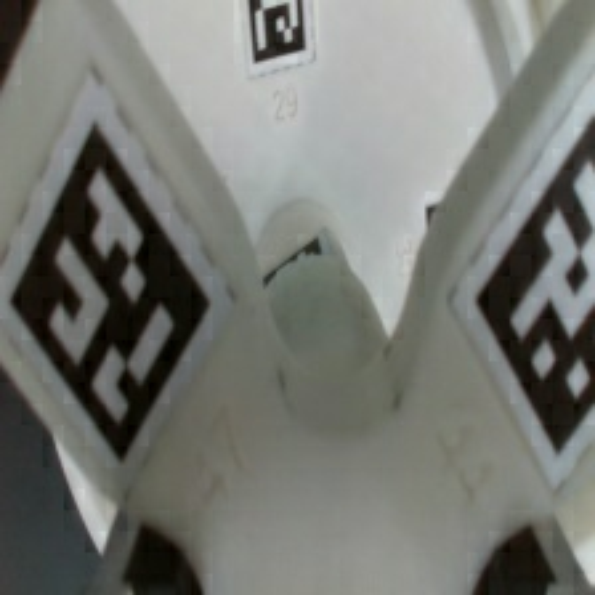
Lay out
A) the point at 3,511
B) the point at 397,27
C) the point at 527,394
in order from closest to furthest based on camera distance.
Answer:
the point at 527,394
the point at 397,27
the point at 3,511

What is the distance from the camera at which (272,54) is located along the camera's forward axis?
156mm

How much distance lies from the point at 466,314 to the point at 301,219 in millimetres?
105

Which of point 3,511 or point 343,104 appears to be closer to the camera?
point 343,104

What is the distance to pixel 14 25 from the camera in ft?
0.50

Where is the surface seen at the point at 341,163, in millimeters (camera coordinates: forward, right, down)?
(164, 15, -29)

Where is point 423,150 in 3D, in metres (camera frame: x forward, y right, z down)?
(0.166, 0.048, -0.032)

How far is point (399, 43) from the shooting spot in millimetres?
158

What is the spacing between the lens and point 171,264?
2.18 inches

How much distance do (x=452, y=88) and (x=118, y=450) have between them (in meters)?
0.14

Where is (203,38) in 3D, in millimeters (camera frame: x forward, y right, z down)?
(153, -36, -52)

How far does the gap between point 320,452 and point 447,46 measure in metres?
0.13

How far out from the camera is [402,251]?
172 mm

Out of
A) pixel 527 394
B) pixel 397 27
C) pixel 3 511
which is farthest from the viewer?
pixel 3 511

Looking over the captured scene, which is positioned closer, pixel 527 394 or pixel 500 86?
pixel 527 394

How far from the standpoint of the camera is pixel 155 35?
152 millimetres

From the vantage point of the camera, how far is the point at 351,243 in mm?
169

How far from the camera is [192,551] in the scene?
0.07m

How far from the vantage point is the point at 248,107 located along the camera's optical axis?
6.23 inches

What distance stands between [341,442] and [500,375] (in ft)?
0.08

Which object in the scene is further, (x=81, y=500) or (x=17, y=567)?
(x=17, y=567)

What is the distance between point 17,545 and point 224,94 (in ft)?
0.48
